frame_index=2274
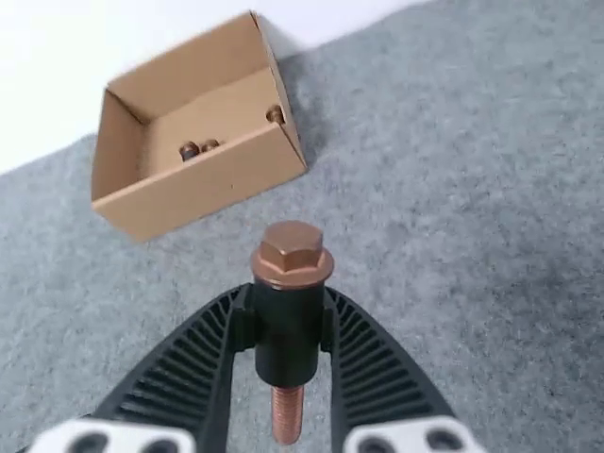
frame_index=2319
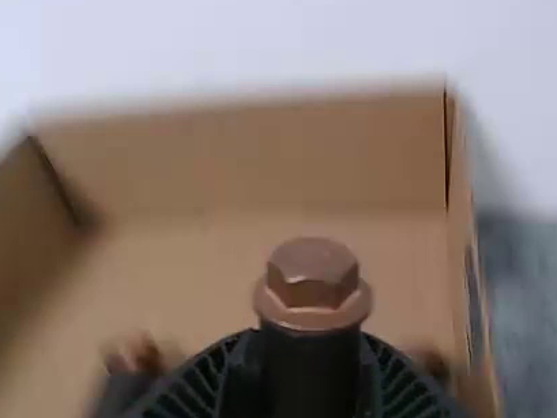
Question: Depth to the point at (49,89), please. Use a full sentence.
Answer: From the viewpoint of this photo, the point at (49,89) is 308 millimetres away.

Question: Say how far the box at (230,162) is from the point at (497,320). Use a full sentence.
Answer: The distance from the box at (230,162) to the point at (497,320) is 133 millimetres.

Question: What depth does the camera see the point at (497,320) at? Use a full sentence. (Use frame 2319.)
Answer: The camera's distance to the point at (497,320) comes out to 223 millimetres.

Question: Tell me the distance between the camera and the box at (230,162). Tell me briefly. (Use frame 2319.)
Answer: The box at (230,162) sits 279 millimetres from the camera.

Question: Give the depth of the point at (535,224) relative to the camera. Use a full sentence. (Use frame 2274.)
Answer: The image puts the point at (535,224) at a depth of 298 millimetres.

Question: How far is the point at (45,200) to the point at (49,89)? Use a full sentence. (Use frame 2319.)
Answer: Between the point at (45,200) and the point at (49,89), the distance is 54 millimetres.

